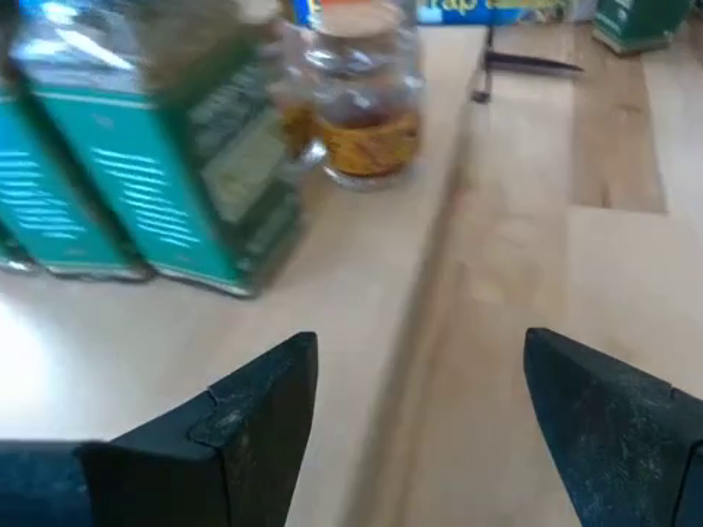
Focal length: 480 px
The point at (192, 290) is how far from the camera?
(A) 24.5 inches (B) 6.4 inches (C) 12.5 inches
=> B
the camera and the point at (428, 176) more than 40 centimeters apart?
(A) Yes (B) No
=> B
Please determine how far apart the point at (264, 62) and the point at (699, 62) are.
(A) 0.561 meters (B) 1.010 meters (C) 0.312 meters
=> C
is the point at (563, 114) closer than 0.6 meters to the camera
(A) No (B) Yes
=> B
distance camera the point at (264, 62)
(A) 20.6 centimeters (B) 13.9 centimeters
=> B
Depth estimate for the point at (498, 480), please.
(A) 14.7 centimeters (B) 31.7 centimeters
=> A
